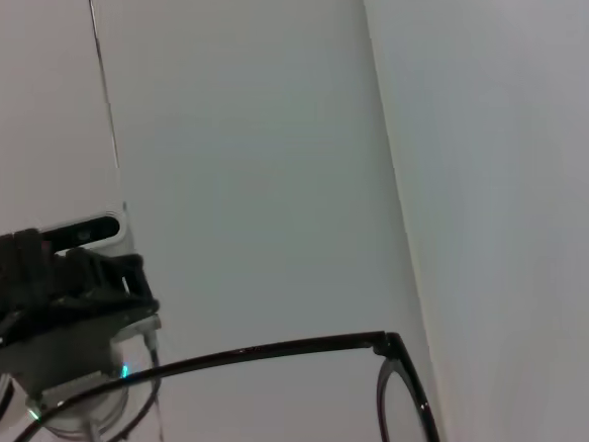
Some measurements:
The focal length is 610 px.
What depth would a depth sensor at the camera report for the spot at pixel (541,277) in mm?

645 millimetres

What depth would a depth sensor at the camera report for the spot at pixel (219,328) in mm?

767 millimetres

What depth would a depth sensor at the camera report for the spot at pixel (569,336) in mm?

624 millimetres

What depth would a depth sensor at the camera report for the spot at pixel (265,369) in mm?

785 millimetres

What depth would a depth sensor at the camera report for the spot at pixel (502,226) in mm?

687 millimetres

